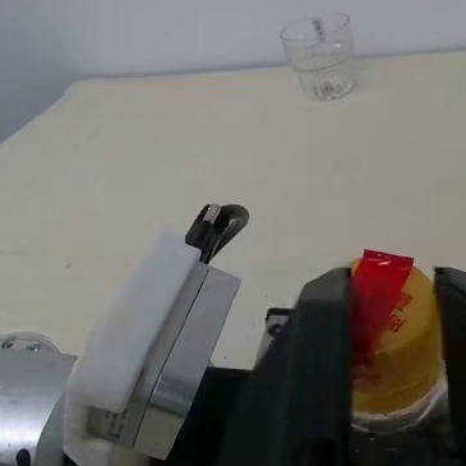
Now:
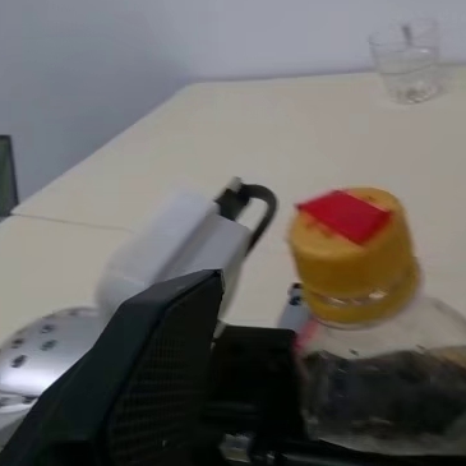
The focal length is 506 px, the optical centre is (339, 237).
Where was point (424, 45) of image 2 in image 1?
[337, 40]
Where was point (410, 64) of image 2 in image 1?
[325, 60]
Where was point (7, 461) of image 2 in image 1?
on the gripper
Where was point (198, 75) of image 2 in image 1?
[89, 73]
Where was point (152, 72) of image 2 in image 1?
[34, 70]
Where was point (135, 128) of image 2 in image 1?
[21, 135]
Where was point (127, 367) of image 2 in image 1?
on the gripper
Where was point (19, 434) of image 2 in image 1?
on the gripper
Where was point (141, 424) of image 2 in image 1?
on the gripper
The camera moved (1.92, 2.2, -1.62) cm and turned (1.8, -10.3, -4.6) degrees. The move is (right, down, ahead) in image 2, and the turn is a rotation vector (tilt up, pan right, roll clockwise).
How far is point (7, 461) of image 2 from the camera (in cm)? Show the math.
Same point in image 1: it moves with the camera, so can't triangulate
Depth ≈ 5.5 cm
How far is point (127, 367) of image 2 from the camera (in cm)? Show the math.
Same point in image 1: it moves with the camera, so can't triangulate
Depth ≈ 6.4 cm
